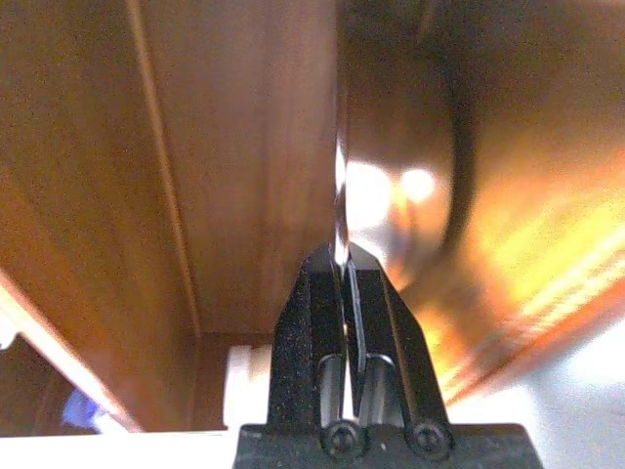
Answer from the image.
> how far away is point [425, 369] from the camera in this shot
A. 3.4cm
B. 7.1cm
B.
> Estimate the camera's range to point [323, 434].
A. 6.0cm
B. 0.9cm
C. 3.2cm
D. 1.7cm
A.
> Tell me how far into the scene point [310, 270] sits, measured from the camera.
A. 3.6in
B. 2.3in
A.
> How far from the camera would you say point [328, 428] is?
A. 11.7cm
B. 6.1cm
B.
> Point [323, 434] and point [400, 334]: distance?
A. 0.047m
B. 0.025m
B.
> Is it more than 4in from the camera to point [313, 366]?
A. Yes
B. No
B.
